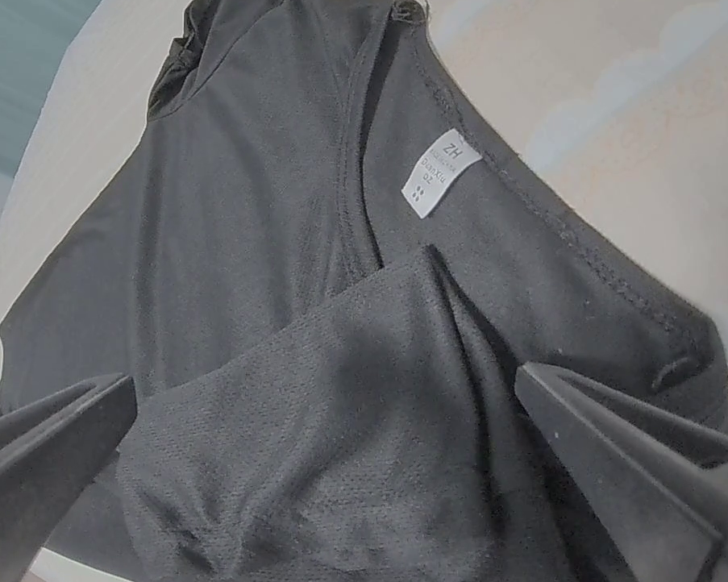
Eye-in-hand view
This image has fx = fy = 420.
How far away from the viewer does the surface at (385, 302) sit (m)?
0.138 metres.
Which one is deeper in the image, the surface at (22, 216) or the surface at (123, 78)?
The surface at (22, 216).
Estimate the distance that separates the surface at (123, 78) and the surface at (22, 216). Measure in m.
0.421 metres.
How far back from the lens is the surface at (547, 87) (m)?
0.131 metres.
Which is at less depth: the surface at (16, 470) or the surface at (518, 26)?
The surface at (16, 470).
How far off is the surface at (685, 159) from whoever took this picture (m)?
0.102 metres.
